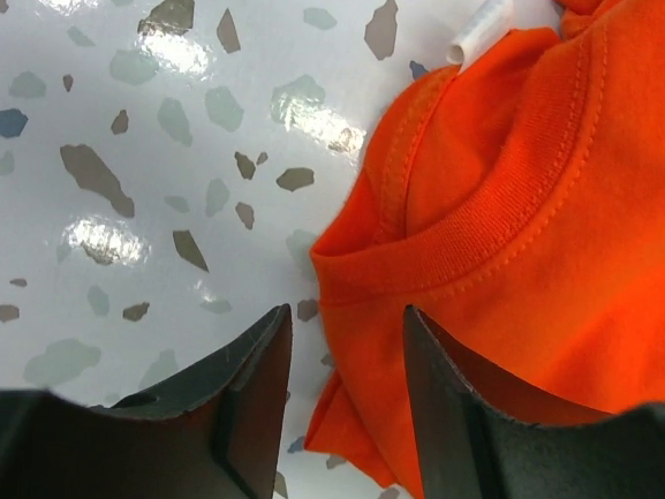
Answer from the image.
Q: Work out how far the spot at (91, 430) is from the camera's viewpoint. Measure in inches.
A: About 1.6 inches.
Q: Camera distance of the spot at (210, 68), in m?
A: About 0.160 metres.
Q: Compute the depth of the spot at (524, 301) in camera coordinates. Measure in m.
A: About 0.141 metres.
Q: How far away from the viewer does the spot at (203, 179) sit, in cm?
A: About 16.6 centimetres.
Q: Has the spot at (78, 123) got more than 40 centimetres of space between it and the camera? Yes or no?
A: No.
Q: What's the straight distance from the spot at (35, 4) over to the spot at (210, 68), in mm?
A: About 56 millimetres.
